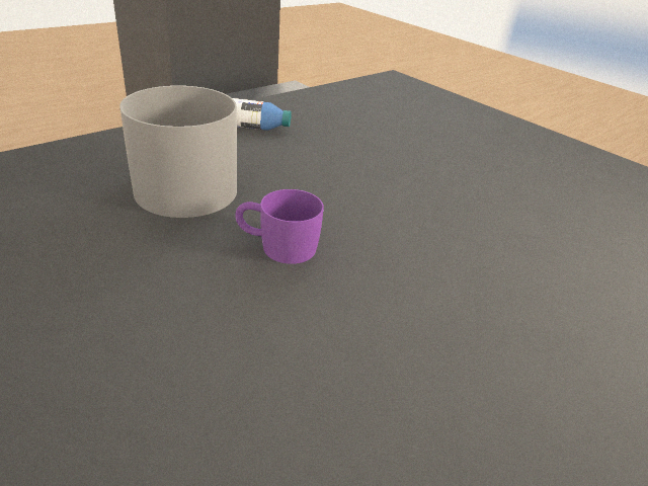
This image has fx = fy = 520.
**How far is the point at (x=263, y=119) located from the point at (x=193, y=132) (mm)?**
326

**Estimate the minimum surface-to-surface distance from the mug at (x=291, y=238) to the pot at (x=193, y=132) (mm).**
71

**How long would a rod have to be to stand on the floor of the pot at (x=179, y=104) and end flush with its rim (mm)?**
128

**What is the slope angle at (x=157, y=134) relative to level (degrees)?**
90

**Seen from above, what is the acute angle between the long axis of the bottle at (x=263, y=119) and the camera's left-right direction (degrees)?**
5

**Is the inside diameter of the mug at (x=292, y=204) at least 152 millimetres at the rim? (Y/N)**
N

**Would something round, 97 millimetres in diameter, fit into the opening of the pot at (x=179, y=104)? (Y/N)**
Y

